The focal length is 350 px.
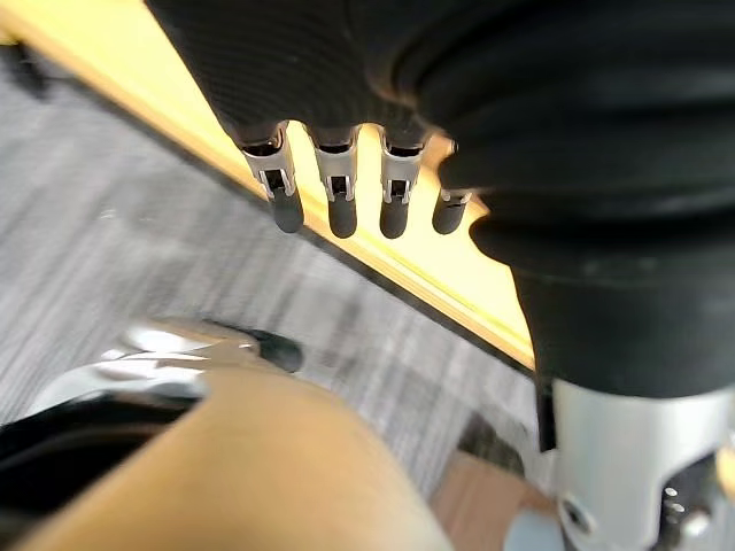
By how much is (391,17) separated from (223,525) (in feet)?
0.330

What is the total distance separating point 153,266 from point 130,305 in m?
0.063

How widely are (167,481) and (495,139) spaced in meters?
0.105

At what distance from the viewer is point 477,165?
0.195ft

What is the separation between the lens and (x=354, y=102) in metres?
0.077

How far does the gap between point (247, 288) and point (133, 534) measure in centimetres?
51.4

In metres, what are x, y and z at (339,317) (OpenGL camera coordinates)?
(-0.069, -0.052, -0.619)

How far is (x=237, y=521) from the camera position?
7.7 centimetres

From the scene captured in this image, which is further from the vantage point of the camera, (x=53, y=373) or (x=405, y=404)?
(x=405, y=404)

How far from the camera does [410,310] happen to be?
0.692m

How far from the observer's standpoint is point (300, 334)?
0.582 m

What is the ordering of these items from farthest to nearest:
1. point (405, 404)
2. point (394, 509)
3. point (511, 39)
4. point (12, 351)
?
point (405, 404) > point (12, 351) > point (394, 509) > point (511, 39)

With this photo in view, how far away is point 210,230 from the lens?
553 millimetres

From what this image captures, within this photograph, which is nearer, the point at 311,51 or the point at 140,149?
the point at 311,51

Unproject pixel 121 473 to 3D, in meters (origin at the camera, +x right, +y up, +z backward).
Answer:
(-0.069, -0.050, -0.093)

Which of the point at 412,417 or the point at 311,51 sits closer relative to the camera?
the point at 311,51

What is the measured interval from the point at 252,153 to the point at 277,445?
9.6 centimetres

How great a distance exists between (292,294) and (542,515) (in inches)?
20.01

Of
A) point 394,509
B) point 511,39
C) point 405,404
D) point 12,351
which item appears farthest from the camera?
point 405,404

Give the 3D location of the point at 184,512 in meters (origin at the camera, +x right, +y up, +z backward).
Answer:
(-0.043, -0.050, -0.078)

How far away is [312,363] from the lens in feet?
1.920

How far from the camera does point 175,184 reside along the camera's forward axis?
543 mm

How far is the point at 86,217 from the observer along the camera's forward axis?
19.37 inches
